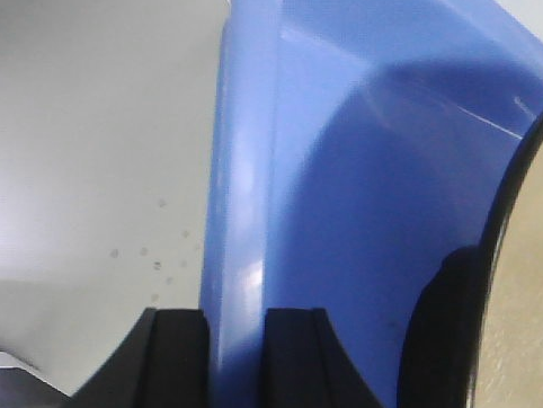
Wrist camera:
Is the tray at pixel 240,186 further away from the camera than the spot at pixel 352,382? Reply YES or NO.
YES.
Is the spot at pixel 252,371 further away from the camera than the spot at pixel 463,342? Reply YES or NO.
NO.
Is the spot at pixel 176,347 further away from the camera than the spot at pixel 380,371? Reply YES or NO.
NO.
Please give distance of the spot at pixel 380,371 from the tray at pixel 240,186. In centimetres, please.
13.0 cm.
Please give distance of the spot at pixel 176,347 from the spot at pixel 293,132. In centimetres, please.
12.1 cm.
